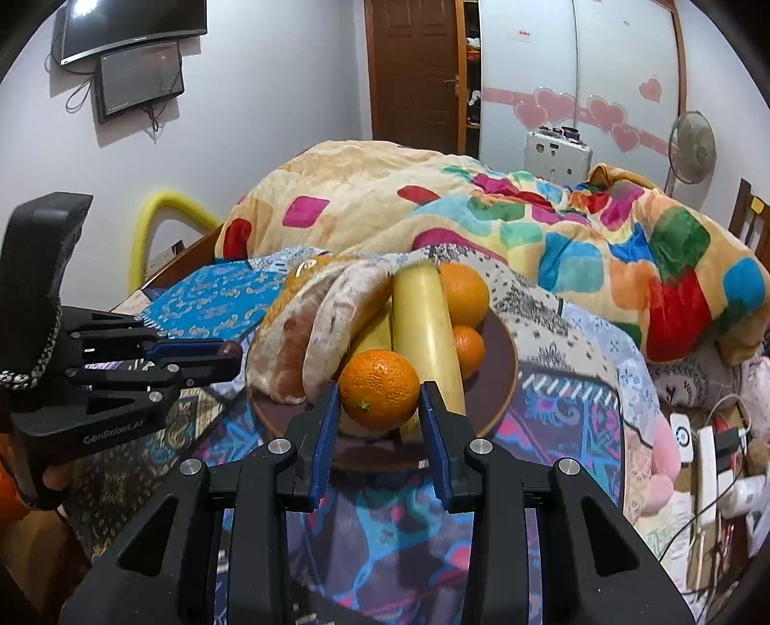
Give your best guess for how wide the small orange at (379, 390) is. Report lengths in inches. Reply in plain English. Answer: Edge to edge, the small orange at (379, 390) spans 1.2 in.
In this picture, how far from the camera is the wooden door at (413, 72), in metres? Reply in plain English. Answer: The distance between the lens and the wooden door at (413, 72) is 1.826 m.
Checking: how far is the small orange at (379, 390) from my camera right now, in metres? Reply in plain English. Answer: The small orange at (379, 390) is at a depth of 0.110 m.
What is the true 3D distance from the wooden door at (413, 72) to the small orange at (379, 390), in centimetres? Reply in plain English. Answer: The Euclidean distance from the wooden door at (413, 72) to the small orange at (379, 390) measures 270.8 cm.
